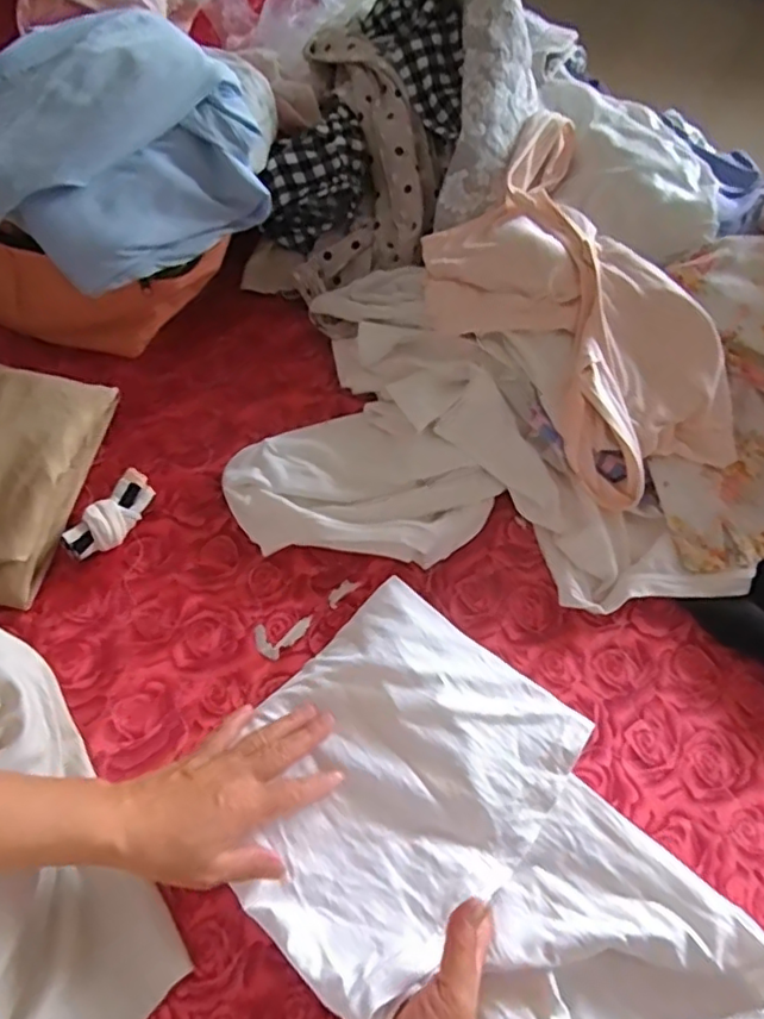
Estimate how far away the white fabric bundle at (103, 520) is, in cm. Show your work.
Edges: (148, 479), (72, 555)
Actual size ~ 9.6 cm
Size in pixels = sqrt((148 - 72)**2 + (555 - 479)**2) = 107 px
Focal length ~ 690 px
Distance from the camera = focal length * actual size / size in pixels = 690 * 9.6 / 107 = 61.9 cm
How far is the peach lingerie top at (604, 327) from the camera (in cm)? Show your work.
Edges: (514, 154), (734, 462)
Actual size ~ 36.0 cm
Size in pixels = sqrt((734 - 514)**2 + (462 - 154)**2) = 379 px
Distance from the camera = focal length * actual size / size in pixels = 690 * 36.0 / 379 = 65.5 cm
